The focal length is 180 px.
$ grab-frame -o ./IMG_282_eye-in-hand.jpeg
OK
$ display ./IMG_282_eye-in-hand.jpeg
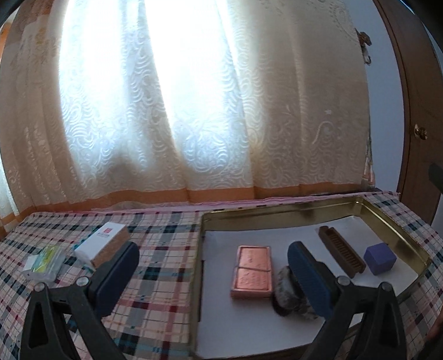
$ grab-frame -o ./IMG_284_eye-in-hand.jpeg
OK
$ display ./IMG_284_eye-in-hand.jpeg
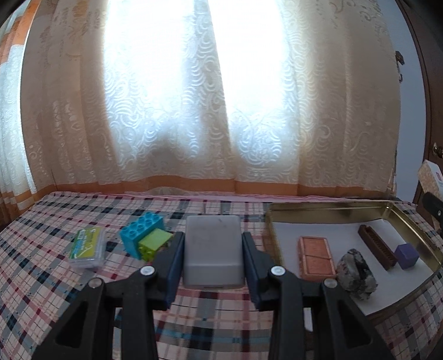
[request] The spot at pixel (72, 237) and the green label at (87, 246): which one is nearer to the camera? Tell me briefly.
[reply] The green label at (87, 246), I think.
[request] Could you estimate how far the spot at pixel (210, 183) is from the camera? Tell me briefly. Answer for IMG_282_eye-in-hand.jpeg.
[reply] It's about 374 mm away.
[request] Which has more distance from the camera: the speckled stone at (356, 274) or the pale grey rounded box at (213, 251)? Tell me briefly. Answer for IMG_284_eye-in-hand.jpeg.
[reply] I think the speckled stone.
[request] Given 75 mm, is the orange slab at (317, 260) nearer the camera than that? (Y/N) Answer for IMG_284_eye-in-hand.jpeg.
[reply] N.
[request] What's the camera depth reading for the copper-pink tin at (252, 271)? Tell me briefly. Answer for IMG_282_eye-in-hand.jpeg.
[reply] 176 mm, roughly.
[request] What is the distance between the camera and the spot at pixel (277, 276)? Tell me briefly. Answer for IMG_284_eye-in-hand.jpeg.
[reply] That's 70 mm.
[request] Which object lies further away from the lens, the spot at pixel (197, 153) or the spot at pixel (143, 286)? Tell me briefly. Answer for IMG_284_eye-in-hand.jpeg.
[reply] The spot at pixel (197, 153), it's more distant.
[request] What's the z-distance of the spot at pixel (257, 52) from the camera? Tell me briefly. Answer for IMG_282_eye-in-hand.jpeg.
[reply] Its depth is about 282 mm.
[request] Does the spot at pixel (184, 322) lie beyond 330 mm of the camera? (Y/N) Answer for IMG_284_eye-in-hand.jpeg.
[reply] N.
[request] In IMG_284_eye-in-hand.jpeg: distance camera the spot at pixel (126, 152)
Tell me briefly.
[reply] Depth: 364 mm.
